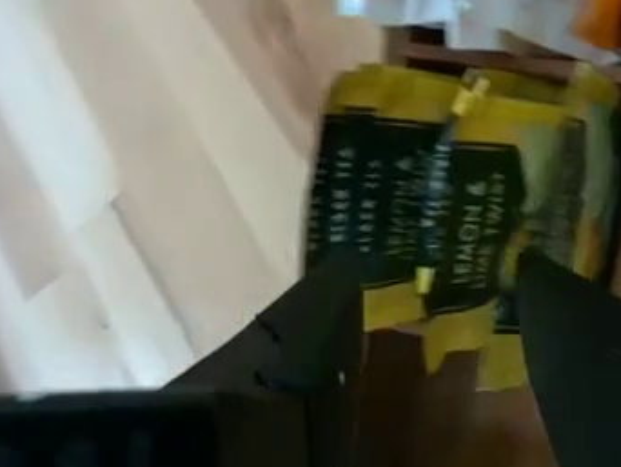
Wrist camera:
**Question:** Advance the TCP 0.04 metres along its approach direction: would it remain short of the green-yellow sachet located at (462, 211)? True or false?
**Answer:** false

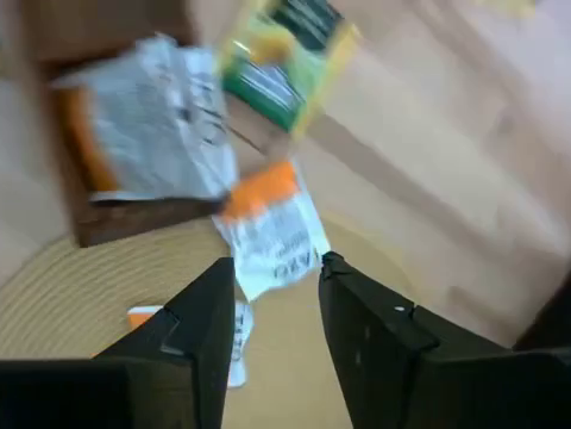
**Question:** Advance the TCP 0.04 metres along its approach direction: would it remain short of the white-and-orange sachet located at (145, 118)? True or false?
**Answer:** true

